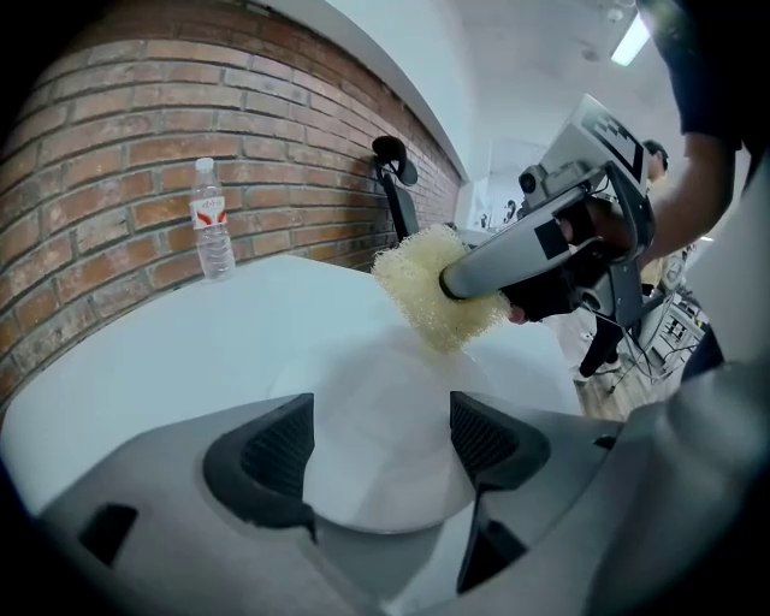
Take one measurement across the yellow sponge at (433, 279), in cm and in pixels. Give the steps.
True size ≈ 8.2 cm
Opposite edges: (404, 239), (475, 337)
Size in the image = √((475 − 404)² + (337 − 239)²) = 121 px
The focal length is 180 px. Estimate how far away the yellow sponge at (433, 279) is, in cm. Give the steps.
Distance = focal length × true size / size in the image = 180 × 8.2 / 121 = 12.2 cm
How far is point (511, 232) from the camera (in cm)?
8.3
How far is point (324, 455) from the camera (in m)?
0.09
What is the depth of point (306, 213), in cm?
46.9
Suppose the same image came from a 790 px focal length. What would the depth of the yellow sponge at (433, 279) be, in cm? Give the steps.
Distance = focal length × true size / size in the image = 790 × 8.2 / 121 = 53.5 cm
